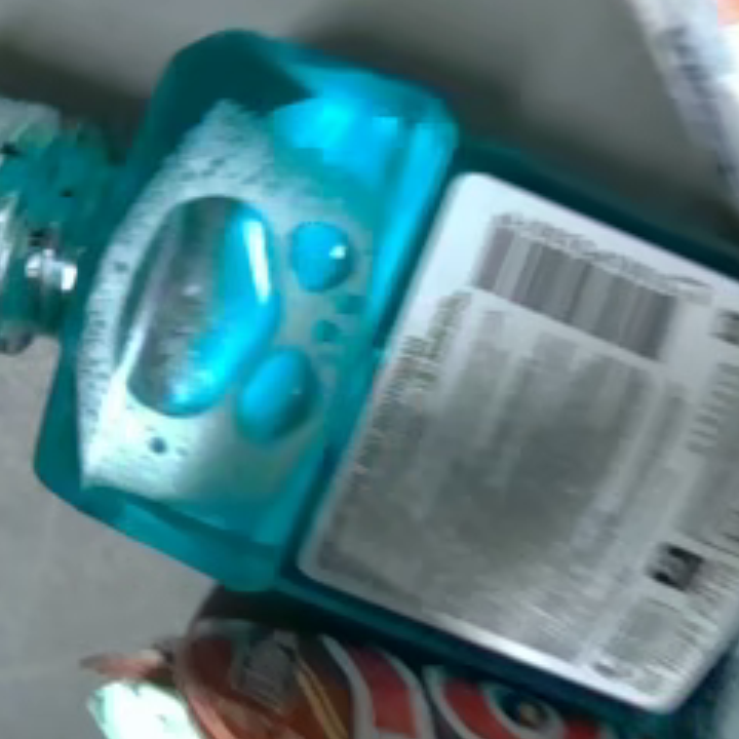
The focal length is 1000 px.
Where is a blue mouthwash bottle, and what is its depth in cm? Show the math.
Location: (703, 491)
Opposite edges: (321, 608), (515, 156)
Size in pixels = √((515 - 321)² + (608 - 156)²) = 492 px
Real size ≈ 6.5 cm
Distance = focal length × real size / size in pixels = 1000 × 6.5 / 492 = 13.2 cm
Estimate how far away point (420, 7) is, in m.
0.15
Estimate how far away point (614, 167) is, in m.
0.15
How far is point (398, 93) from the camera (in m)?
0.12
